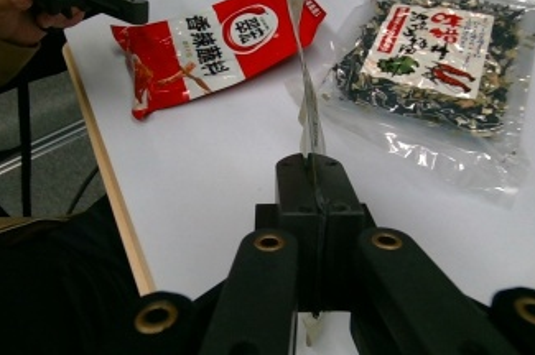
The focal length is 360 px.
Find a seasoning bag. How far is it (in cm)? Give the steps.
Pixel: (425, 87)
Edge pixels: (336, 60), (525, 96)
Apparent size = √((525 - 336)² + (96 - 60)²) = 192 px
Actual size ≈ 16.2 cm
Depth = focal length · actual size / apparent size = 360 · 16.2 / 192 = 30.4 cm
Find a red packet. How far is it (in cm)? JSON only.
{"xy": [198, 53], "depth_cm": 38.8}
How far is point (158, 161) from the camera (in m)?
0.320
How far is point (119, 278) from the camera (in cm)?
32.2
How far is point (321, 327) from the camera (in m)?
0.224
